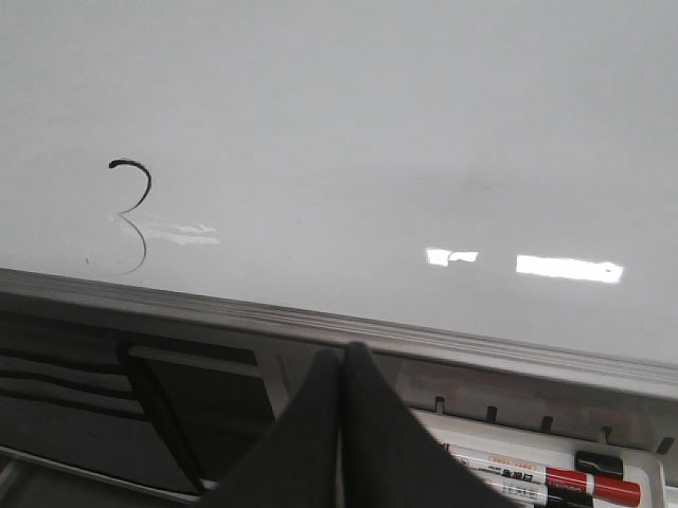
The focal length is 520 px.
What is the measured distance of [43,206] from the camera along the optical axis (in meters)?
0.378

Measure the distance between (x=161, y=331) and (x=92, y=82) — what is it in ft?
0.587

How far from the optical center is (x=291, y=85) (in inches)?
12.46

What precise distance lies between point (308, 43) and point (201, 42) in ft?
0.235

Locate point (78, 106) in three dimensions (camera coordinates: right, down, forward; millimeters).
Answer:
(-184, -95, 365)

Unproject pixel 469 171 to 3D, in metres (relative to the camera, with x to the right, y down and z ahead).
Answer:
(0.072, -0.040, 0.294)

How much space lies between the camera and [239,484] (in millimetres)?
66

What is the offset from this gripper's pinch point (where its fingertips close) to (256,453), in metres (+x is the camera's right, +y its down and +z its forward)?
(-0.013, -0.002, -0.044)

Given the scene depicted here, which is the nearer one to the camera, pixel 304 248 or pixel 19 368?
pixel 304 248

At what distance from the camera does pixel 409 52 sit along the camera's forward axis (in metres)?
0.296

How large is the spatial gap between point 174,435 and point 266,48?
1.430 feet

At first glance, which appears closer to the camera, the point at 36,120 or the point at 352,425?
the point at 352,425

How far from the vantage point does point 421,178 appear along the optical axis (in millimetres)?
302

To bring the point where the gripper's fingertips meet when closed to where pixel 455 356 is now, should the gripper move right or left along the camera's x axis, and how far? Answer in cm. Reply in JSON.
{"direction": "right", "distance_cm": 6.3}

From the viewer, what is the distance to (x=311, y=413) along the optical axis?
84mm

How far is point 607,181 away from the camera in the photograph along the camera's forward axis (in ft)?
0.907

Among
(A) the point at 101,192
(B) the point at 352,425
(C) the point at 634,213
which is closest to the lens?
(B) the point at 352,425

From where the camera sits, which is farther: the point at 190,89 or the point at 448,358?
the point at 190,89

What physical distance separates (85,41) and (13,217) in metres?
0.139

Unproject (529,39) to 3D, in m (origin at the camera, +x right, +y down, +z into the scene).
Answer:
(0.099, -0.109, 0.280)

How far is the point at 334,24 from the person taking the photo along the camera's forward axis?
306 mm

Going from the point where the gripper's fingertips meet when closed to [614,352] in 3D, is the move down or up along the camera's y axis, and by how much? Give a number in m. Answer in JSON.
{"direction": "down", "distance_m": 0.028}

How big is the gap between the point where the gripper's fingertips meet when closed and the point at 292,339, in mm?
213

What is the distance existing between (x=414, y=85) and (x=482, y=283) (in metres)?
0.120

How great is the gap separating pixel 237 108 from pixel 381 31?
0.100 meters

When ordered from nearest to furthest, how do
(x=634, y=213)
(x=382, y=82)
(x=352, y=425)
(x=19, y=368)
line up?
1. (x=352, y=425)
2. (x=634, y=213)
3. (x=382, y=82)
4. (x=19, y=368)

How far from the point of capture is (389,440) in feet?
0.250
